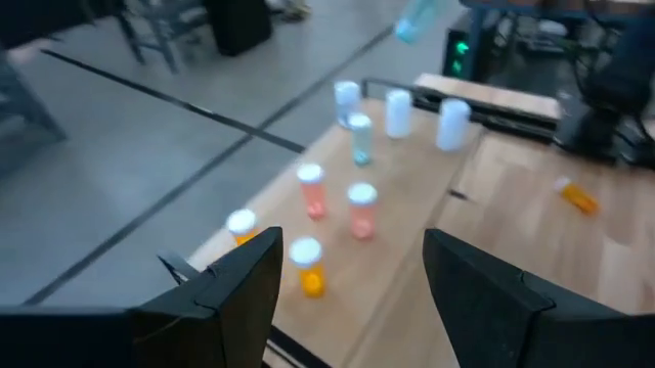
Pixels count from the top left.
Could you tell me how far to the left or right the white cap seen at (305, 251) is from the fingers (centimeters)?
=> 3.1 centimeters left
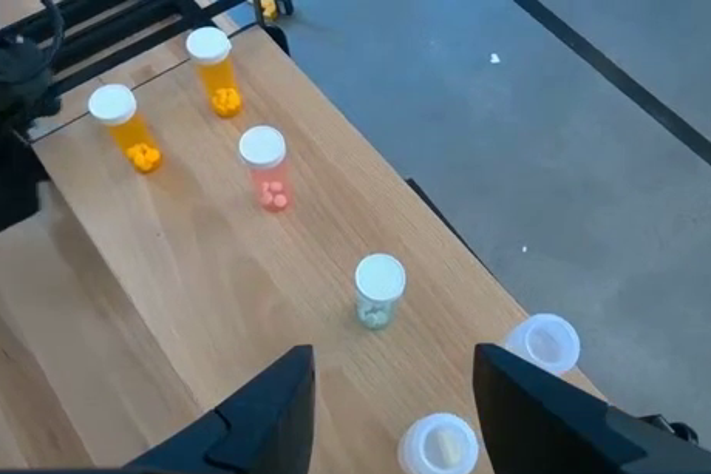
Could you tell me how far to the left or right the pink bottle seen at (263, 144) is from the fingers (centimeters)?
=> 6.4 centimeters left
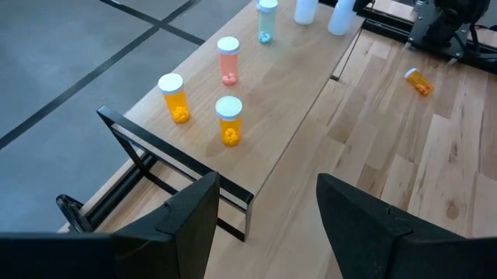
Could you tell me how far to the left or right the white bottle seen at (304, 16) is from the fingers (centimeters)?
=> 7.9 centimeters right
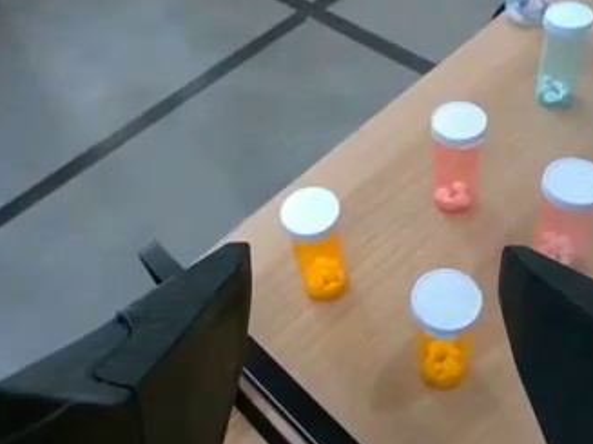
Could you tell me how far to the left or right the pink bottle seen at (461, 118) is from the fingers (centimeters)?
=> 5.1 centimeters right
